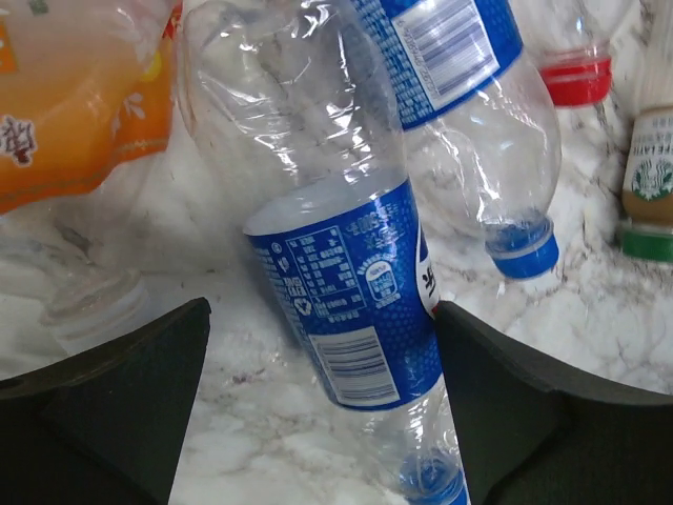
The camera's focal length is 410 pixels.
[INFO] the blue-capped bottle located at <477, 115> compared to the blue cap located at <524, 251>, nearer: blue-capped bottle
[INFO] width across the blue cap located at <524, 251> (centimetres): 2.9
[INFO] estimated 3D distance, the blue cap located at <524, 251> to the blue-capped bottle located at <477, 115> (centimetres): 7.3
